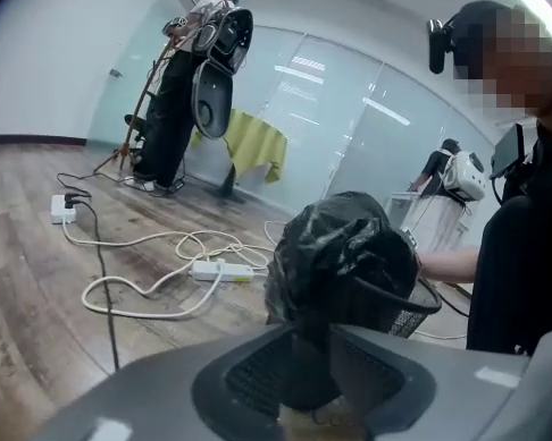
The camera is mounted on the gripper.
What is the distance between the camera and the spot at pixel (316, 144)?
1.98 metres
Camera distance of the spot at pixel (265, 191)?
2.17 metres
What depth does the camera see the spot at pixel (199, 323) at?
0.32 metres
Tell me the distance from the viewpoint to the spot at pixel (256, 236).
0.98 metres
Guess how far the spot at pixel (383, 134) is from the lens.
1.78 metres
